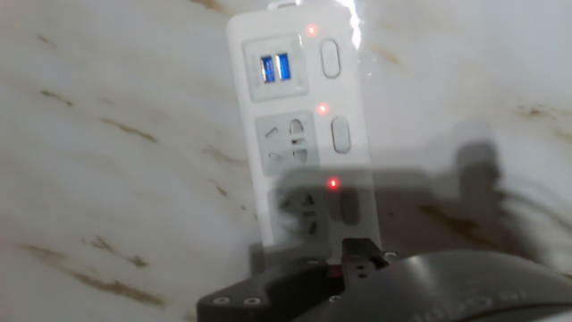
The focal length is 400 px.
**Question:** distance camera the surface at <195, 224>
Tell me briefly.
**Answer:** 0.272 meters from the camera.

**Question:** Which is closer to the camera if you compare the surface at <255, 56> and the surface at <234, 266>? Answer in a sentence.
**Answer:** The closer one is the surface at <255, 56>.

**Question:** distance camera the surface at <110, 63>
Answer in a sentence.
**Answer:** It's about 0.260 meters away.

